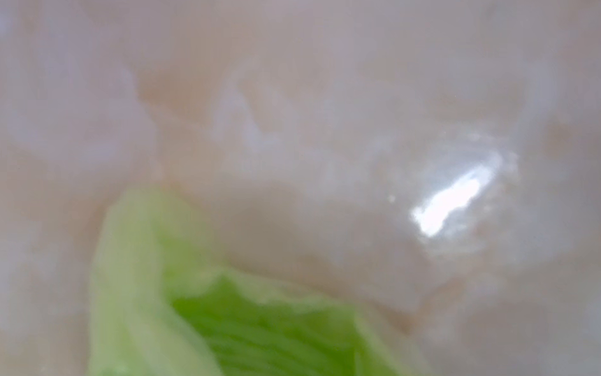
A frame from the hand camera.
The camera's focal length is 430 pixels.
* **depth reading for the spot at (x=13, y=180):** 2.9 in.
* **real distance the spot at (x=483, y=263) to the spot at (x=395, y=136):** 1.0 in.
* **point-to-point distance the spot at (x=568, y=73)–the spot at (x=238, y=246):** 2.1 in.
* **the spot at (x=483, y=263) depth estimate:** 3.3 in.
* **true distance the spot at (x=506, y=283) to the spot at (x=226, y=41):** 2.4 in.
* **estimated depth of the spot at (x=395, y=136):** 3.0 in.
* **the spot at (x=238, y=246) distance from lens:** 3.2 in.
